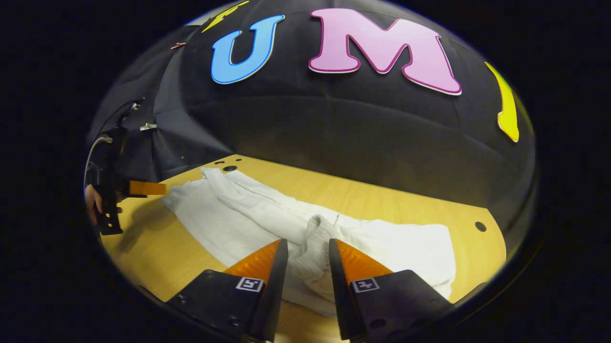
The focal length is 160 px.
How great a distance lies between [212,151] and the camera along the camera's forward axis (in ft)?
2.281

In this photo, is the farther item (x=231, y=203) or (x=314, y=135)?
(x=314, y=135)

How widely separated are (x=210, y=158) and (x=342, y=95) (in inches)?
29.46

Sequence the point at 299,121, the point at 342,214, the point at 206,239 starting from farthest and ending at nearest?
the point at 299,121 > the point at 342,214 > the point at 206,239

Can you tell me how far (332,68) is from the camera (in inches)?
10.90

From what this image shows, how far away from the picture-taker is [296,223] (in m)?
0.246

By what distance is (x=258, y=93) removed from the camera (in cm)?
40.2

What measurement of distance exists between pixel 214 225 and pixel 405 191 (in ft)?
1.629

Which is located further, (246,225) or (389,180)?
(389,180)

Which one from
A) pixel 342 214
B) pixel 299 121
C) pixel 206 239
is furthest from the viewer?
pixel 299 121

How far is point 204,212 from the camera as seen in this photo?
0.841 ft

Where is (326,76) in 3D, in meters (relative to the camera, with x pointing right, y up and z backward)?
(0.050, 0.276, -0.300)

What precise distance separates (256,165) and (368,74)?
482 millimetres

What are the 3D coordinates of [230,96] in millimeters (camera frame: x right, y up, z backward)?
(-283, 335, -449)

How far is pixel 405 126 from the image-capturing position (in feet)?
0.957

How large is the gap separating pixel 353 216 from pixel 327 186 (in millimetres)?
136

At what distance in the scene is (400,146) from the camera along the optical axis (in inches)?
12.87

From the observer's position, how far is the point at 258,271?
0.259ft

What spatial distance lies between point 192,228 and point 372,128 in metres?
0.475

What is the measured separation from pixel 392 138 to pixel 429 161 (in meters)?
0.128

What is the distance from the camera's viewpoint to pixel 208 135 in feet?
2.112

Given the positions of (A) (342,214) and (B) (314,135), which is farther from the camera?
(B) (314,135)

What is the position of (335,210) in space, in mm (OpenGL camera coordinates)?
(62, -85, -309)
